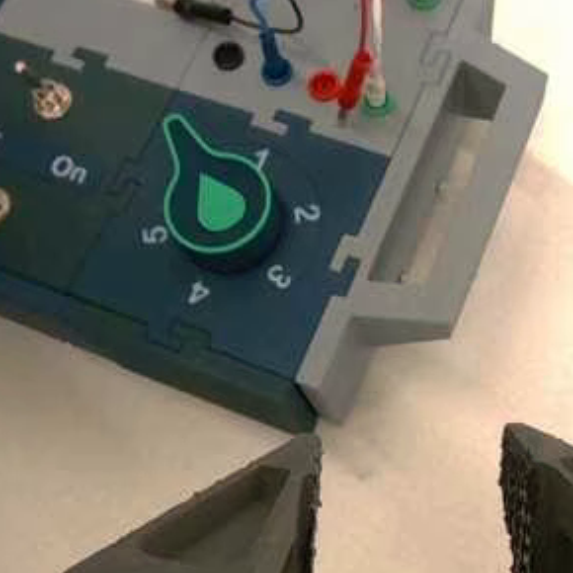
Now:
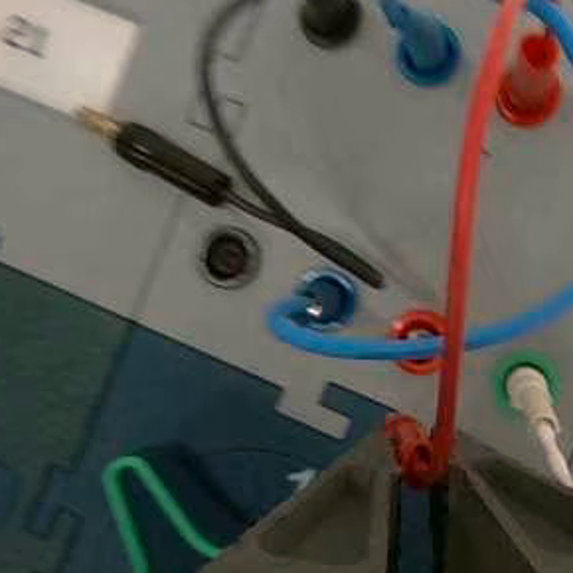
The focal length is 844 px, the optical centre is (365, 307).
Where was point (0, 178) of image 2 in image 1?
[111, 31]
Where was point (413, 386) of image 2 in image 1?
[321, 108]
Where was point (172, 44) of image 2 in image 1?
out of view
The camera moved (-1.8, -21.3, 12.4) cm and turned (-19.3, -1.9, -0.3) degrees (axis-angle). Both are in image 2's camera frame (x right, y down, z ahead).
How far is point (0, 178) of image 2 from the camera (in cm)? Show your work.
In image 1: (111, 31)
Lens distortion: small
Without the rotation = (111, 31) rotated by (19.3, 1.9, 0.3) degrees = (98, -335)
Shift in y = -335 − 178 = -513 px
Pixels from centre = -335 − 307 = -642 px
Depth = (focal length × move down − pixels from centre × move ahead) / shift = (844 × (-21.3) − (-642) × 12.4) / (-513) = (-17977.2 − (-7960.8)) / (-513) = -10016.4 / (-513) = 19.5 cm
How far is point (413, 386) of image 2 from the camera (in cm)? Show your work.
In image 1: (321, 108)
Lens distortion: small
Without the rotation = (321, 108) rotated by (19.3, 1.9, 0.3) degrees = (347, -232)
Shift in y = -232 − 386 = -618 px
Pixels from centre = -232 − 307 = -539 px
Depth = (focal length × move down − pixels from centre × move ahead) / shift = (844 × (-21.3) − (-539) × 12.4) / (-618) = (-17977.2 − (-6683.6)) / (-618) = -11293.6 / (-618) = 18.3 cm
